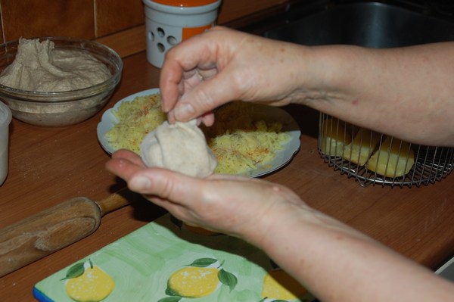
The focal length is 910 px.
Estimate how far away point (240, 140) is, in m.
1.112
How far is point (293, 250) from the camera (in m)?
0.807
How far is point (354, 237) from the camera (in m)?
0.808
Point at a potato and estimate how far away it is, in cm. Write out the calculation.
Location: (392, 158)
Edges: (366, 167), (412, 151)
Size in pixels = √((412 - 366)² + (167 - 151)²) = 49 px
True size ≈ 5.7 cm
Distance = focal length · true size / size in pixels = 910 · 5.7 / 49 = 105.9 cm
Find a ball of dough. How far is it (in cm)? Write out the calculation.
Location: (178, 149)
Edges: (144, 139), (216, 160)
Size in pixels = √((216 - 144)² + (160 - 139)²) = 75 px
True size ≈ 7.4 cm
Distance = focal length · true size / size in pixels = 910 · 7.4 / 75 = 89.8 cm
